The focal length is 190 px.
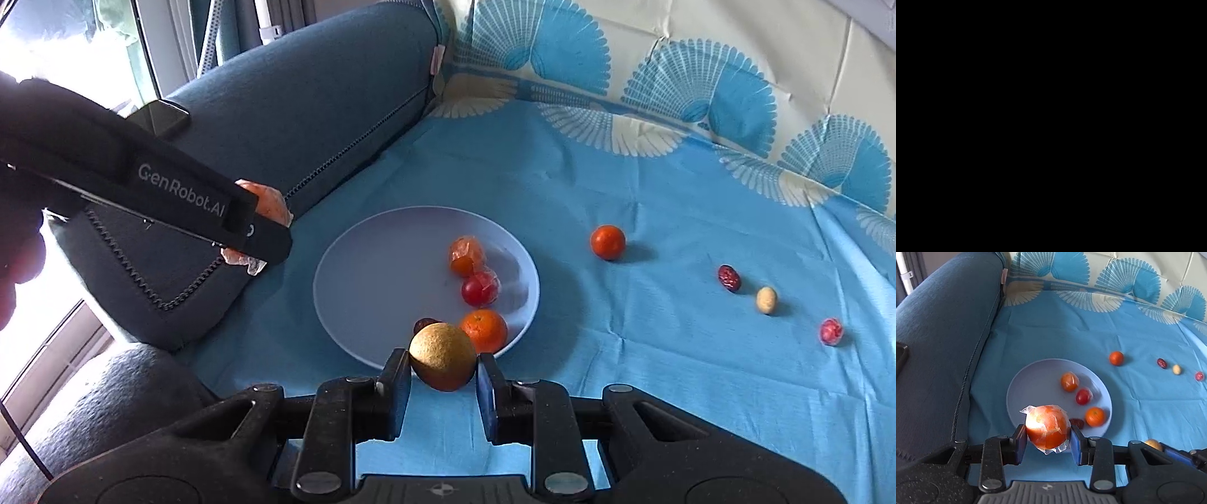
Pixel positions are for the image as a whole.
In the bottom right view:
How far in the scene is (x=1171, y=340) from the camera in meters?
0.553

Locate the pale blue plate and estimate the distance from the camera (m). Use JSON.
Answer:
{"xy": [1029, 391], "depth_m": 0.365}

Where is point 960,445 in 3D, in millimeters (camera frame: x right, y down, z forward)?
(-47, 35, 85)

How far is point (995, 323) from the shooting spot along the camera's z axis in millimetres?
505

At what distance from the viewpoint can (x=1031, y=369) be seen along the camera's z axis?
15.19 inches

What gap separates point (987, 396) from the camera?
350 mm

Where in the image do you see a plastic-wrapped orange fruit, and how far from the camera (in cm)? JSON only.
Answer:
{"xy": [1048, 429], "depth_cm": 13.3}

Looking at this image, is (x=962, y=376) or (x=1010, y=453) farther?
(x=962, y=376)

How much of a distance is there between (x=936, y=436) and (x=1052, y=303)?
506 mm

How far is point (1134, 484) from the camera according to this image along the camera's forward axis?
56mm

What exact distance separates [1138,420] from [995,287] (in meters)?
0.518

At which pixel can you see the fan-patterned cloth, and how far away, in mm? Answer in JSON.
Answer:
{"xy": [1105, 277], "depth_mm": 581}

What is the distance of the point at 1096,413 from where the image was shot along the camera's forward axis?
331 millimetres

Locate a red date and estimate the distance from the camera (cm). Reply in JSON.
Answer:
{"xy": [1161, 363], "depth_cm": 46.3}

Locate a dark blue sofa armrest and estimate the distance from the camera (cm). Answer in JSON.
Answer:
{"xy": [939, 320], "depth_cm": 27.6}

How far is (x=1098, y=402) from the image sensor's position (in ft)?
1.212

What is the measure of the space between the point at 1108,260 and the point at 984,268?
0.406m

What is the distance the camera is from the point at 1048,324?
1.697 feet

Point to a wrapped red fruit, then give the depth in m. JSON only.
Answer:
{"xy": [1199, 376], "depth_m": 0.447}

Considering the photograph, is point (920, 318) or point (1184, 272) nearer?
point (920, 318)

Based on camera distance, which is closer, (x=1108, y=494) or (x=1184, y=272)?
(x=1108, y=494)

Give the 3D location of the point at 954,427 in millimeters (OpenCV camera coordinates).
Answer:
(-153, 77, 266)

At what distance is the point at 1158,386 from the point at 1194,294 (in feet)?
1.757
